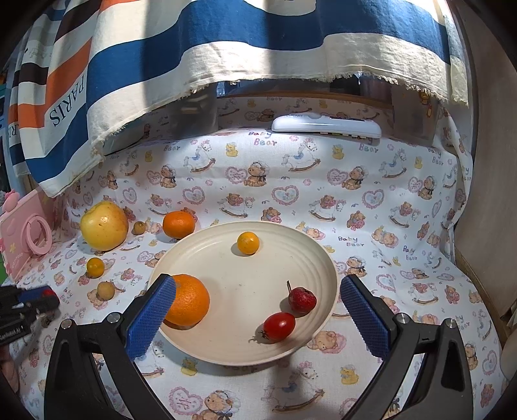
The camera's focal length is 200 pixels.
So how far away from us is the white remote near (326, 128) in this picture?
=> ~20.8 centimeters
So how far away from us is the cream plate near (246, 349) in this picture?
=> ~13.8 centimeters
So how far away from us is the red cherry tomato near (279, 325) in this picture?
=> ~13.9 centimeters
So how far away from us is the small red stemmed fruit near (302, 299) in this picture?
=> ~15.9 centimeters
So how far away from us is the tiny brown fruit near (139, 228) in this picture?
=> ~30.0 centimeters
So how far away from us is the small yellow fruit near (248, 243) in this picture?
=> ~23.7 centimeters
